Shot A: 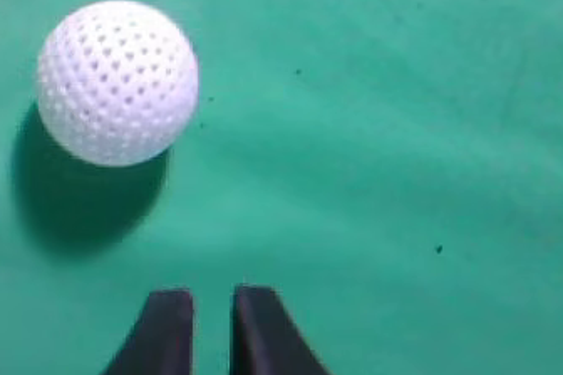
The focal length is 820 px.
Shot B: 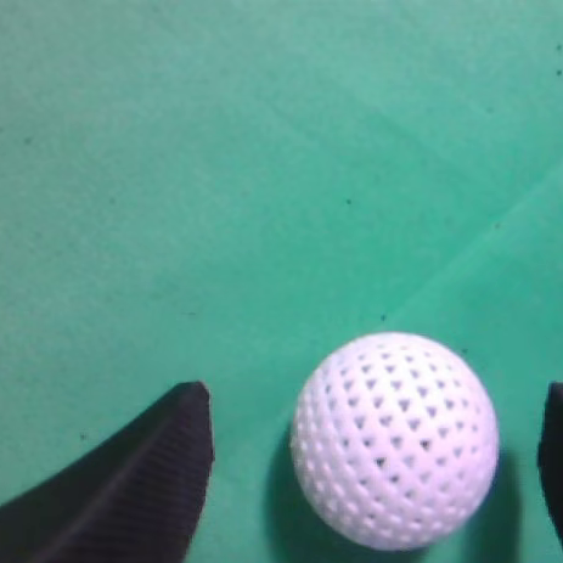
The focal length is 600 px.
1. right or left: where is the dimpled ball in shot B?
right
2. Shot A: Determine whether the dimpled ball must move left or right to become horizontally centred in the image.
right
